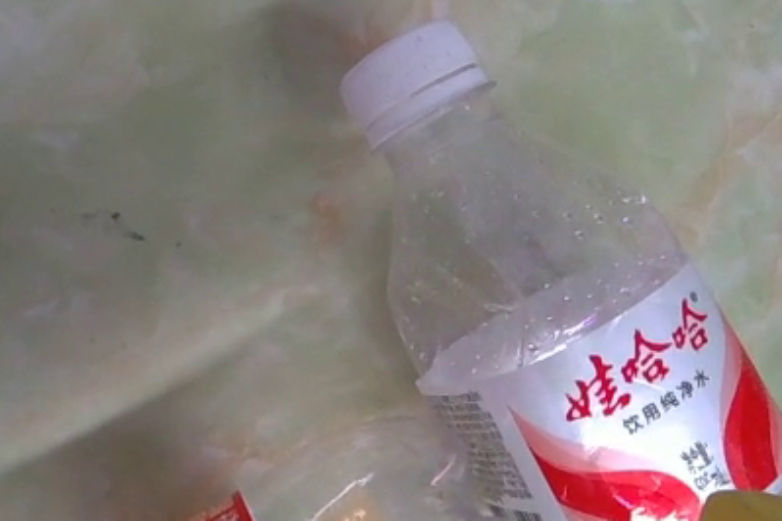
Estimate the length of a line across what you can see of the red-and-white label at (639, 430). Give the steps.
Actual span ≈ 6.0 cm
Opposite edges: (505, 508), (752, 365)
Span in pixels = √((752 - 505)² + (508 - 365)²) = 285 px
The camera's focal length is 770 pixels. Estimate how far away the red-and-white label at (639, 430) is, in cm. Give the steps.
Distance = focal length × actual span / span in pixels = 770 × 6.0 / 285 = 16.2 cm
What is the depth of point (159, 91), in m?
0.204
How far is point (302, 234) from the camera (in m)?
0.207
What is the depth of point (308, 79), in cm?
21.2
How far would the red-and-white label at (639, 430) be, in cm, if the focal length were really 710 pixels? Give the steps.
Distance = focal length × actual span / span in pixels = 710 × 6.0 / 285 = 14.9 cm
